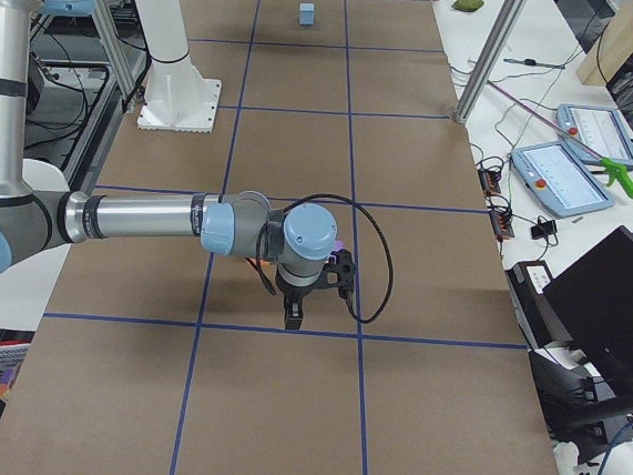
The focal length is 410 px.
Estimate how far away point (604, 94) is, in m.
1.70
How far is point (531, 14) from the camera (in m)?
2.04
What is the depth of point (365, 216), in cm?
120.9
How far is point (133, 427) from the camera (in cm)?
89.2
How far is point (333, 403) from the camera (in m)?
0.92
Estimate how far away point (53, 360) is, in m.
0.97
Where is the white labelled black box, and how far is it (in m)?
(528, 282), 1.134 m
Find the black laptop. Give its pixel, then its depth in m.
(592, 299), 0.867 m
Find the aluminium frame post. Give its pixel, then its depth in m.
(504, 37), 1.149 m
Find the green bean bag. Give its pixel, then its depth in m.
(467, 2), 2.036 m
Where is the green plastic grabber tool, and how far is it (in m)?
(614, 169), 1.332 m
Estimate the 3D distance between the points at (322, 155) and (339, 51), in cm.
59.4
